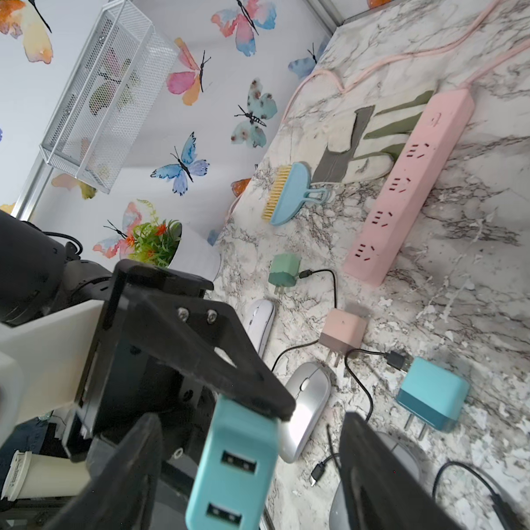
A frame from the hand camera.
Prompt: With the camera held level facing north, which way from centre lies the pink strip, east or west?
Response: East.

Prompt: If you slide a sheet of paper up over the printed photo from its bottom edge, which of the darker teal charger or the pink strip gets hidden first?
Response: The darker teal charger.

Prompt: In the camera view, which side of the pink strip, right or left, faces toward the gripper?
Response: Left.

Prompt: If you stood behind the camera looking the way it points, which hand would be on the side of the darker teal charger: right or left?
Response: Right.

